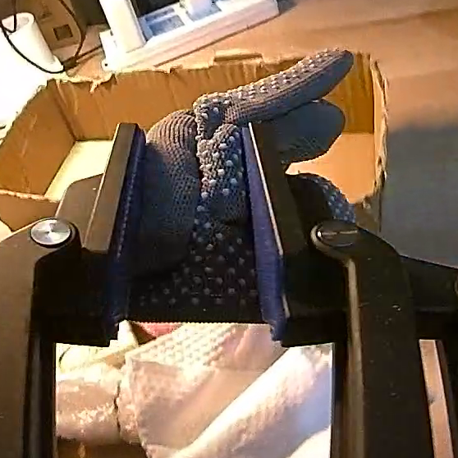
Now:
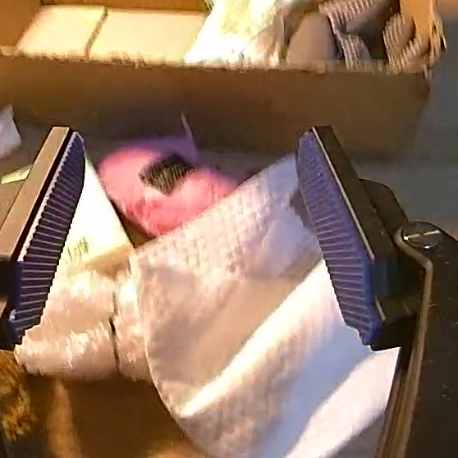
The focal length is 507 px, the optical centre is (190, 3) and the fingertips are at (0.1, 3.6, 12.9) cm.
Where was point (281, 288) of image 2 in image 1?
[250, 375]
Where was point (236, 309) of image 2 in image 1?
[212, 392]
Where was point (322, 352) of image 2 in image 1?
[277, 426]
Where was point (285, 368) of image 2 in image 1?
[243, 438]
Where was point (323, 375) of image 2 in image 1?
[277, 444]
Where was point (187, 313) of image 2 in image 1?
[168, 395]
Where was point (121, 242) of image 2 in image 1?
[128, 342]
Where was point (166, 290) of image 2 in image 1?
[150, 378]
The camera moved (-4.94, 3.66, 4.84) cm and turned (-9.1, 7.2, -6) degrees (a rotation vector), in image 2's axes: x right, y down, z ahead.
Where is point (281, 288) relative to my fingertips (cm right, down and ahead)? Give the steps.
In image 1: (250, 375)
Lens distortion: noticeable, but triangulation still works here
With the camera's turn undone = (250, 375) rotated by (9.1, -7.2, 6) degrees = (152, 263)
Parallax in x = 152 − 281 = -129 px
Pixels from centre = 152 − 190 = -38 px
Depth = (focal length × move right − pixels from centre × move ahead) / parallax = (507 × (-4.94) − (-38) × 4.84) / (-129) = (-2504.58 − (-183.92)) / (-129) = -2320.66 / (-129) = 18.0 cm
Right of the camera ≈ 3.7 cm
Down from the camera ≈ 11.6 cm
Offset = (right, down, depth) − fingertips = (3.7, 11.6, 18.0) − (0.1, 3.6, 12.9) = (3.6, 8.0, 5.1) cm
Between the fingers? no
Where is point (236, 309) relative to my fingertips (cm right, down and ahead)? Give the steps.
In image 1: (212, 392)
Lens distortion: too large to triangulate
Depth by eye ≈ 16.2 cm
Right of the camera ≈ 1.7 cm
Down from the camera ≈ 11.3 cm
Offset = (right, down, depth) − fingertips = (1.7, 11.3, 16.2) − (0.1, 3.6, 12.9) = (1.6, 7.7, 3.3) cm
Between the fingers? no
